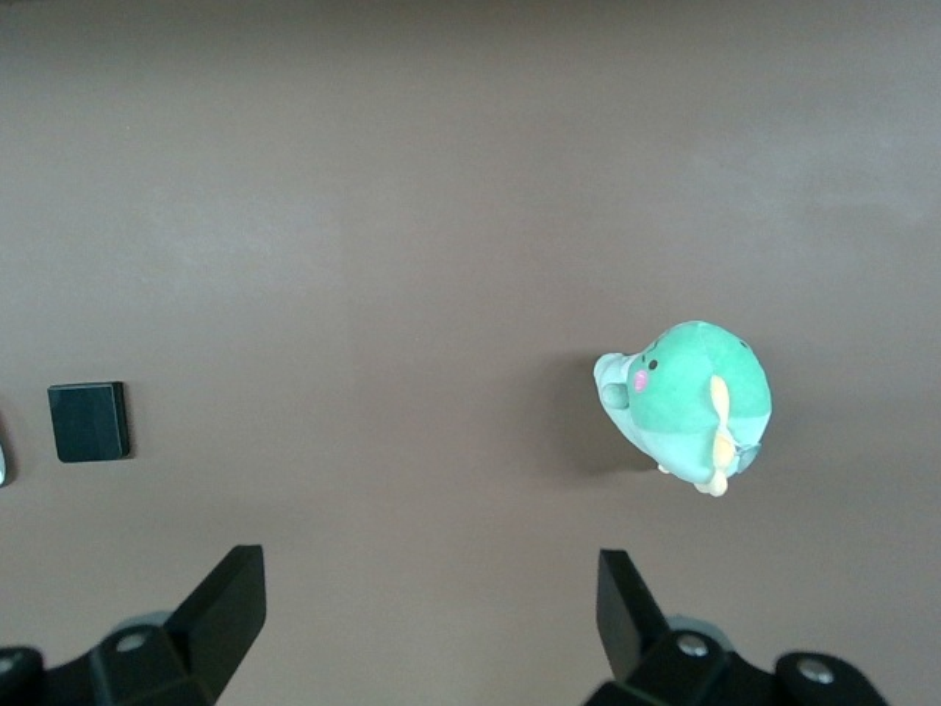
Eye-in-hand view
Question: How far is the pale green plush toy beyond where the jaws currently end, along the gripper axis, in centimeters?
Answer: 24.4 cm.

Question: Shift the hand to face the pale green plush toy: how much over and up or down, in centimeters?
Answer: Right by 16.9 cm and up by 0.1 cm.

